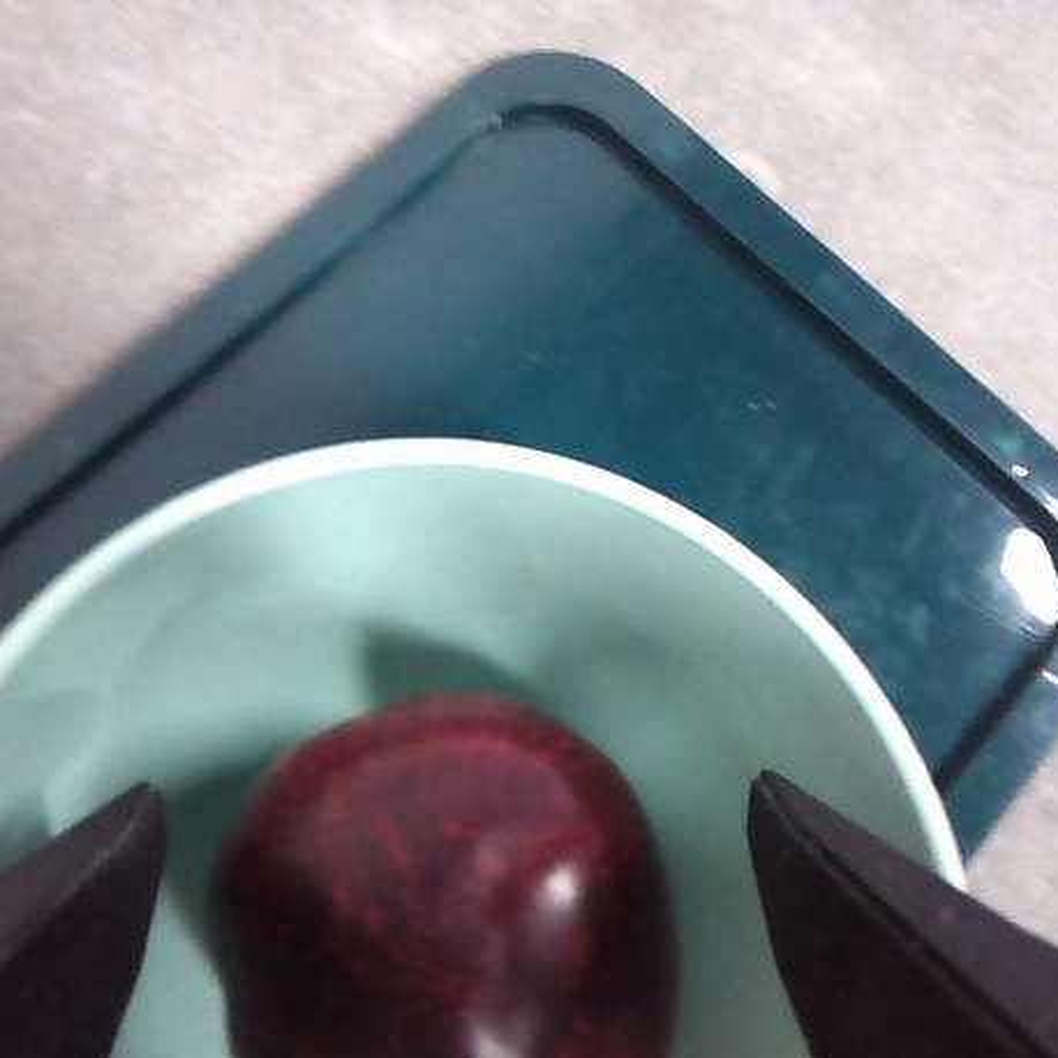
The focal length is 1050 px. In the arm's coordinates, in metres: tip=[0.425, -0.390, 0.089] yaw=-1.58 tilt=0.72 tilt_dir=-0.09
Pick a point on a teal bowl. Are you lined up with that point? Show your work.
Teal bowl: pixel (329, 583)
Spot straight below the gripper: (469, 808)
Error right in the picture: about -0.019 m
Error up in the picture: about 0.034 m
Picture right, in the arm's axes = (cos(yaw), sin(yaw)) = (cos(-1.58), sin(-1.58)) = (-0.009, -1.000)
Picture up, in the arm's axes = (-sin(yaw), cos(yaw)) = (1.000, -0.009)
Move = error right * picture right + error up * picture up = -0.019 * (-0.009, -1.000) + 0.034 * (1.000, -0.009) = (0.034, 0.019) m
Goal = tip + move = (0.425, -0.390) + (0.034, 0.019) = (0.459, -0.371) m
Length of the move = sqrt(0.034^2 + 0.019^2) = 0.039 m
Lined up (within 0.02 m)? 0.039 >= 0.02, so no
